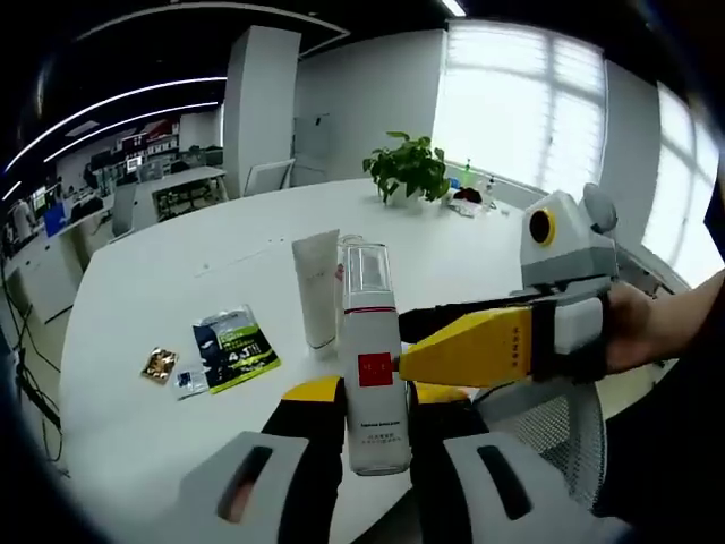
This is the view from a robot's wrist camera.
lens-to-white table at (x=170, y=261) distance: 0.503 meters
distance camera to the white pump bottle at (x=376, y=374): 0.100 meters
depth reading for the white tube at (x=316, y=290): 0.269 meters
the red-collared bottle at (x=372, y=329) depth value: 0.108 meters
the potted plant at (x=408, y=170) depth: 0.890 meters
